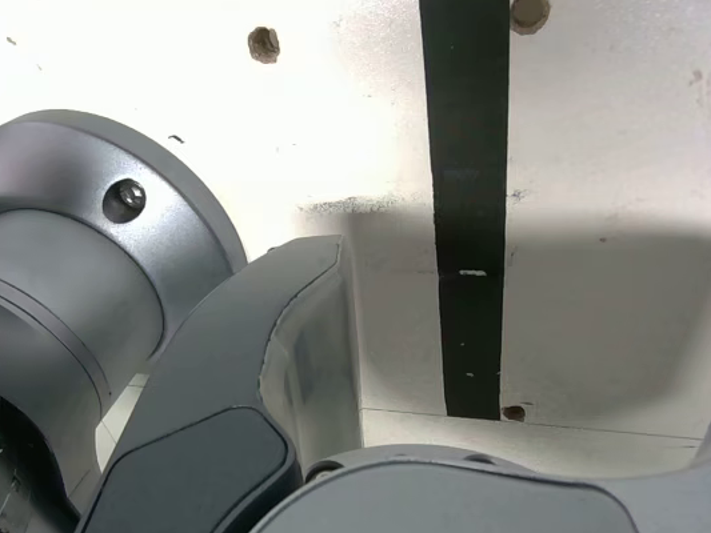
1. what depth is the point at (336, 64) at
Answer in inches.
Approximately 5.3 in.
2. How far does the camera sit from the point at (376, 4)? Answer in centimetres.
Approximately 12.4 cm.
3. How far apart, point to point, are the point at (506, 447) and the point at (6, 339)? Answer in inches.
Approximately 6.9 in.
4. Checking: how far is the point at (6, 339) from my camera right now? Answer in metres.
Approximately 0.114 m.
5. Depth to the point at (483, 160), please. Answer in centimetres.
Approximately 14.0 cm.
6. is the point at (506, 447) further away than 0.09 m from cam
Yes.
